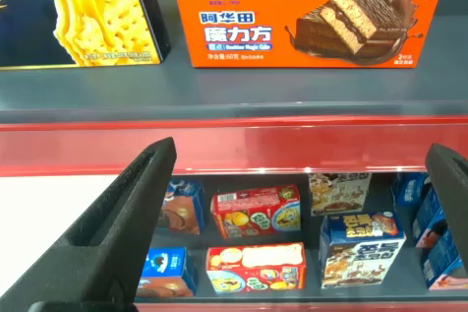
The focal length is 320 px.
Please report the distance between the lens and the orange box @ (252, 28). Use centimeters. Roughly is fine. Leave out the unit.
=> 23
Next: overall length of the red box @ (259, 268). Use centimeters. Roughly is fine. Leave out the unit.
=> 14
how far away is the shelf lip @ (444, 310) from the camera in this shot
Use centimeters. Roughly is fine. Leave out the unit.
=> 49
